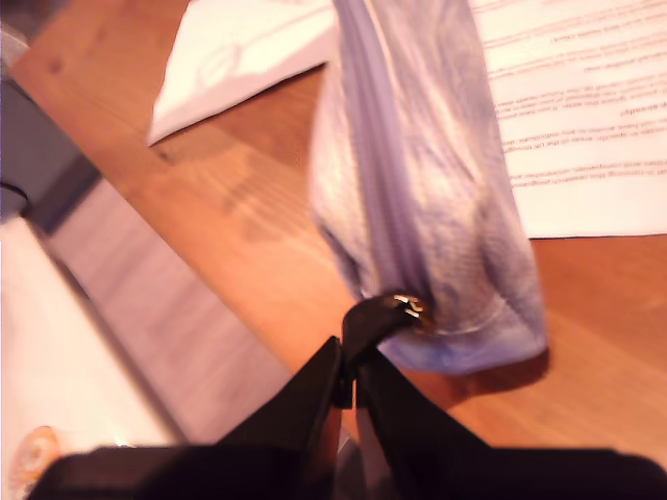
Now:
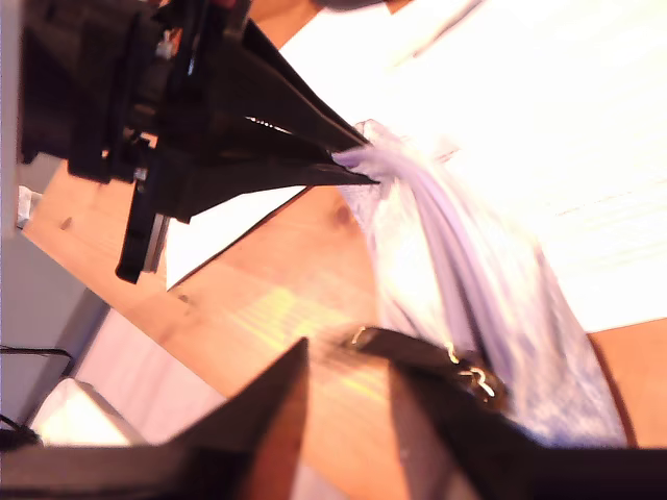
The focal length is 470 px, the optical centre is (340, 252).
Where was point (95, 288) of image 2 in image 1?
[71, 133]
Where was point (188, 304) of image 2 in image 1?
[166, 163]
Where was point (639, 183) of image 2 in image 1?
out of view
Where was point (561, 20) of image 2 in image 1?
out of view
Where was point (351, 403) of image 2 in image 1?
[323, 287]
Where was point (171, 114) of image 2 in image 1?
out of view
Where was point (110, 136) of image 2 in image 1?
out of view
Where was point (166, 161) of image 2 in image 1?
out of view
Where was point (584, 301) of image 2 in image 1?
[629, 219]
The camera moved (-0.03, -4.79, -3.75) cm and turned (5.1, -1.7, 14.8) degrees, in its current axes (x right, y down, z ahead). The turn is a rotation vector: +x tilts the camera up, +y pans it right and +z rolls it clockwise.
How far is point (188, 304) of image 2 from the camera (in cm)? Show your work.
Match in image 1: (166, 163)
Lens distortion: small
Without the rotation = (166, 163) rotated by (-5.1, 1.7, -14.8) degrees = (172, 250)
Parallax in y = 250 - 304 = -54 px
Pixels from centre = 250 - 252 = -2 px
Depth = (focal length * move down - pixels from centre * move ahead) / parallax = (470 * (-4.79) - (-2) * (-3.75)) / (-54) = (-2251.3 - 7.5) / (-54) = -2258.8 / (-54) = 41.8 cm
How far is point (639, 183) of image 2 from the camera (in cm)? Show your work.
Match in image 1: out of view, so can't triangulate
Depth ≈ 22.4 cm
